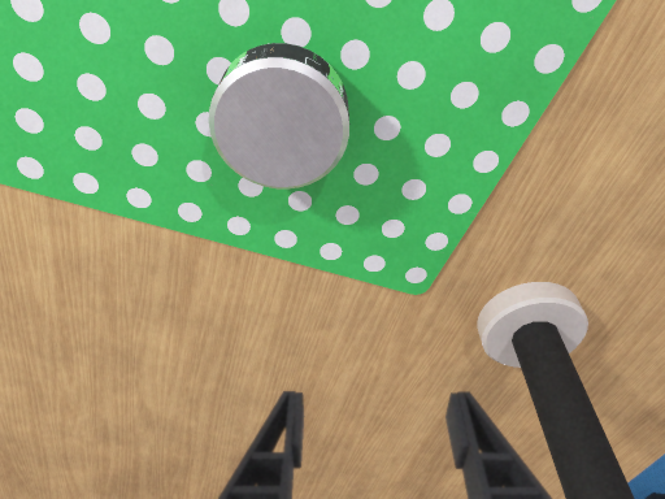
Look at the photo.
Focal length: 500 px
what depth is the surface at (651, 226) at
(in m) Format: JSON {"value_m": 0.392}
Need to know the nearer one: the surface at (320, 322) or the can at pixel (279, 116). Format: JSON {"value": "can at pixel (279, 116)"}
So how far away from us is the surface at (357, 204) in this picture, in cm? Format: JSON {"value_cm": 37.7}
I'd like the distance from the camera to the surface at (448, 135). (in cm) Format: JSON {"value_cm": 34.2}
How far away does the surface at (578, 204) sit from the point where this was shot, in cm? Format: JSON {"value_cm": 37.9}
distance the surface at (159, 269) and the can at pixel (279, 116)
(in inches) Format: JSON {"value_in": 7.6}
